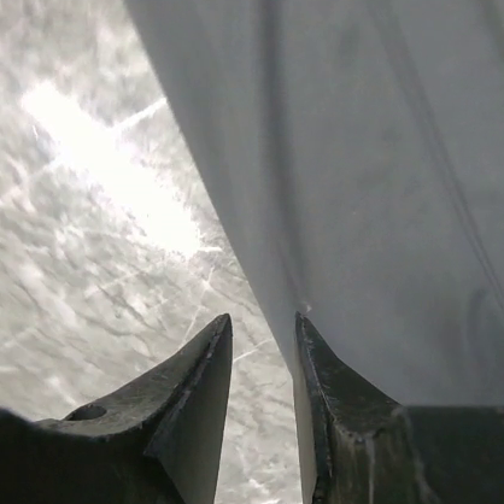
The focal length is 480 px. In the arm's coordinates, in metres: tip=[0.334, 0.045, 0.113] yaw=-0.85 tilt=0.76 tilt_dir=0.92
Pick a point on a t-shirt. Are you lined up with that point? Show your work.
T-shirt: pixel (425, 163)
Spot straight below the gripper: (305, 279)
Offset right in the image ~ 0.058 m
Offset up in the image ~ 0.058 m
Image right, in the arm's axes = (cos(yaw), sin(yaw)) = (cos(-0.85), sin(-0.85)) = (0.660, -0.751)
Image up, in the arm's axes = (-sin(yaw), cos(yaw)) = (0.751, 0.660)
Move = offset right * image right + offset up * image up = 0.058 * (0.660, -0.751) + 0.058 * (0.751, 0.660) = (0.082, -0.005) m
Target = tip + move = (0.334, 0.045) + (0.082, -0.005) = (0.416, 0.040) m
Length of the move = sqrt(0.082**2 + (-0.005)**2) = 0.082 m
Lined up (within 0.02 m)? 0.082 >= 0.02, so no
